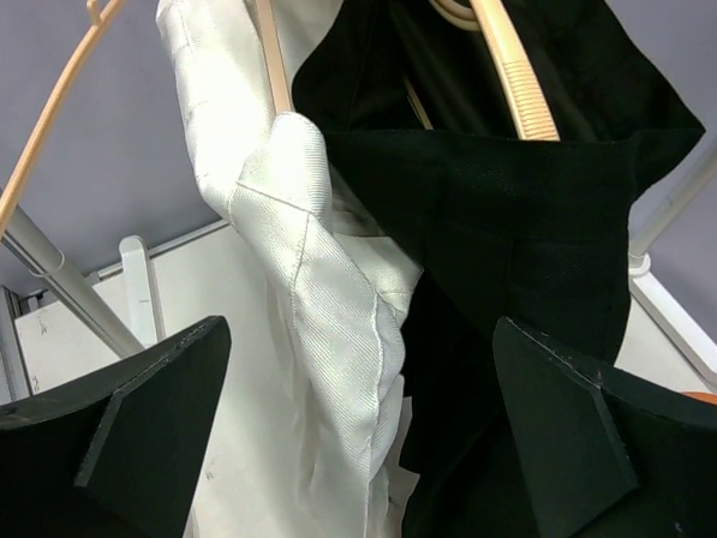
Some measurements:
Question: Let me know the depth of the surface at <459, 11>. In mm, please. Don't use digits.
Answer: Two hundred two millimetres

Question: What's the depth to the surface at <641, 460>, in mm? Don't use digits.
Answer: Seventy millimetres

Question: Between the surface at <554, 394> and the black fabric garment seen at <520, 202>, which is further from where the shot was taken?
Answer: The black fabric garment seen at <520, 202>

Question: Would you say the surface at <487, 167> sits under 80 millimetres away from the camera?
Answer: Nope

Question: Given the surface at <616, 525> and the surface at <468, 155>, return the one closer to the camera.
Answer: The surface at <616, 525>

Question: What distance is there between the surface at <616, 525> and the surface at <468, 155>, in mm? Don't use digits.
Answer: One hundred twenty millimetres

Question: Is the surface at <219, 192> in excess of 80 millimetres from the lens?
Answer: Yep

